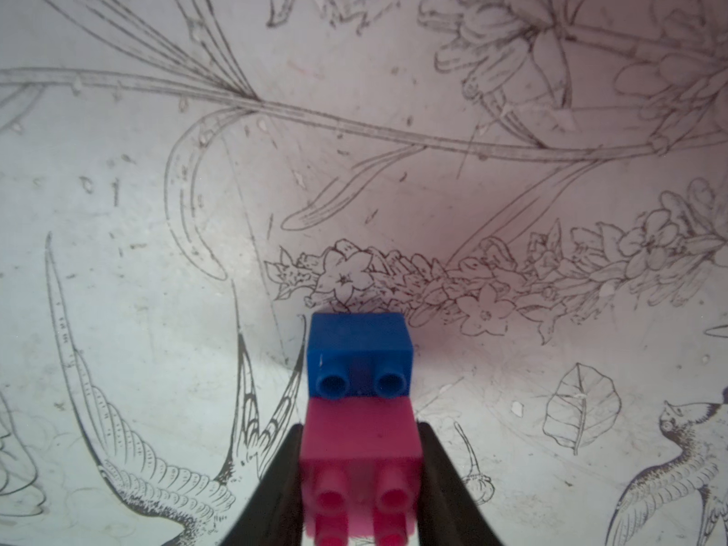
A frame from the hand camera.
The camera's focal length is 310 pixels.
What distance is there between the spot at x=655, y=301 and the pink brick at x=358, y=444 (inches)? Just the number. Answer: 4.6
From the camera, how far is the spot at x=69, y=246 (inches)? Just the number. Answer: 3.6
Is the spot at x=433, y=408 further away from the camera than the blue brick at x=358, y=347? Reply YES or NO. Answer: YES
